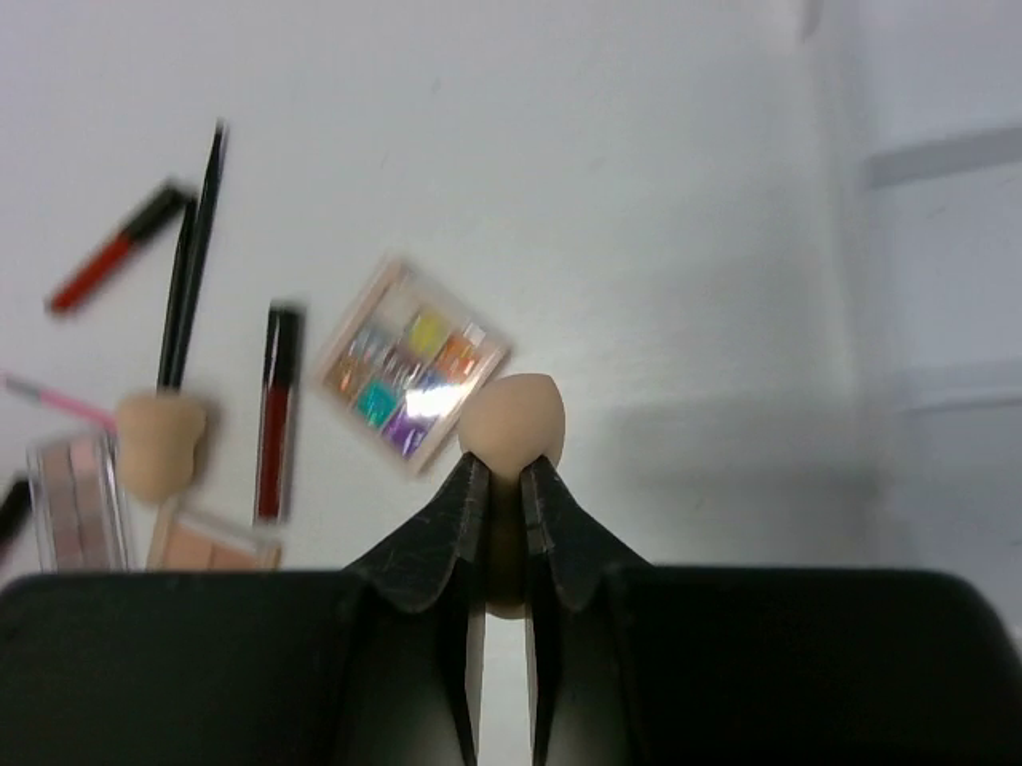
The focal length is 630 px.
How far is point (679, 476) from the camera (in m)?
0.247
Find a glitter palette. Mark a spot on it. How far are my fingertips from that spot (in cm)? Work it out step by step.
Where the fingertips would meet: at (505, 468), depth ≈ 14.9 cm
Glitter palette: at (403, 366), depth ≈ 28.9 cm
Forward = object depth - fingertip depth = 28.9 - 14.9 = 14.0 cm
Right of the fingertips ≈ -4.7 cm
Down from the fingertips ≈ -2.7 cm
Total distance = √(forward² + right² + down²) = √(14.0² + (-4.7)² + (-2.7)²) = 15.0 cm
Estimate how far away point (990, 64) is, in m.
0.218
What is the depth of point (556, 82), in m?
0.274
